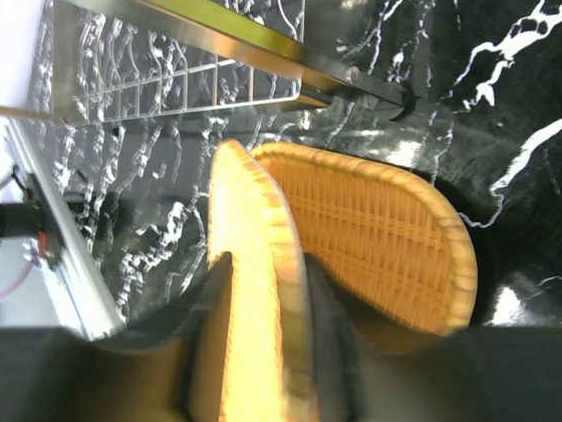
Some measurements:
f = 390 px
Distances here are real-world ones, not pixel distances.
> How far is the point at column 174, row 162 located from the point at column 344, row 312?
351 mm
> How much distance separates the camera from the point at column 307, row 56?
165 mm
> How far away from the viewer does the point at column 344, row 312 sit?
87 mm
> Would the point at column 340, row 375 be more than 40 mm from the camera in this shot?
yep
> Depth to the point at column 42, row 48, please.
669 mm
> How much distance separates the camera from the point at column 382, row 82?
213 mm
